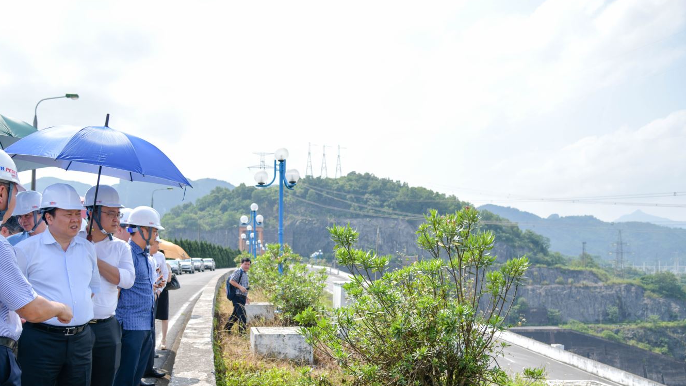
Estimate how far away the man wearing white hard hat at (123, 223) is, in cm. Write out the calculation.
Opposite edges: (129, 208), (120, 239)
Physical size ≈ 33.0 cm
Size in pixels = √((129 - 120)² + (239 - 208)²) = 32 px
Focal length ≈ 500 px
Distance from the camera = focal length · physical size / size in pixels = 500 · 33.0 / 32 = 515.6 cm
